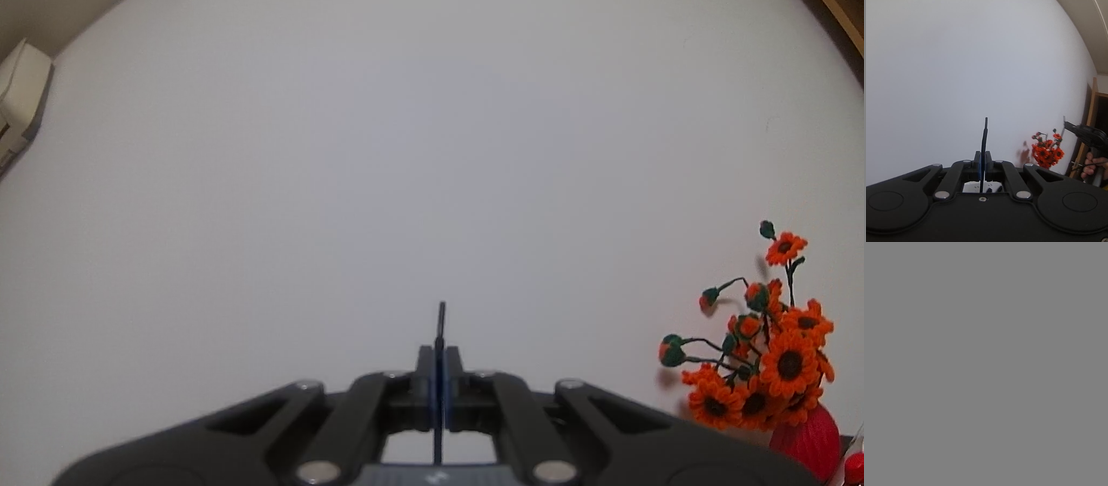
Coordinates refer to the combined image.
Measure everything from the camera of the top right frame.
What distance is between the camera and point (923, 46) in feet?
1.255

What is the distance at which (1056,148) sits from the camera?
24.72 inches

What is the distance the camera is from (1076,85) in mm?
1112

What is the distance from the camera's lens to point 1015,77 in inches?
25.13

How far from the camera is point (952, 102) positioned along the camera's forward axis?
19.30 inches

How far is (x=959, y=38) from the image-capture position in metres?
0.446

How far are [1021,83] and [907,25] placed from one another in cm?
56.9

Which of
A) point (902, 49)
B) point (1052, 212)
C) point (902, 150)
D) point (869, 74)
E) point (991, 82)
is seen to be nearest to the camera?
point (1052, 212)

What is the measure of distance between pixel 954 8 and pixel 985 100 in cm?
41.1

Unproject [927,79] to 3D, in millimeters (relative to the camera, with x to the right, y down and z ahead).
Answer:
(-196, -138, 421)

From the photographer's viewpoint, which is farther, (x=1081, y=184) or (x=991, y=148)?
(x=991, y=148)

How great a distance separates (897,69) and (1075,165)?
5.862ft

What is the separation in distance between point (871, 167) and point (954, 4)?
683mm

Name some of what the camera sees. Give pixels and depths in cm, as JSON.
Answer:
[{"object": "plain white wall", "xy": [964, 74], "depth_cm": 49.2}]

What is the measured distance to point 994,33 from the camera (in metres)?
0.523

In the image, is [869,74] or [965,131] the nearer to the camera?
[869,74]

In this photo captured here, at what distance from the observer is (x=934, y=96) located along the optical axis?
1.467 ft

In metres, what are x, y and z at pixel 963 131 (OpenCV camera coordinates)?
(-0.091, 0.042, 0.539)
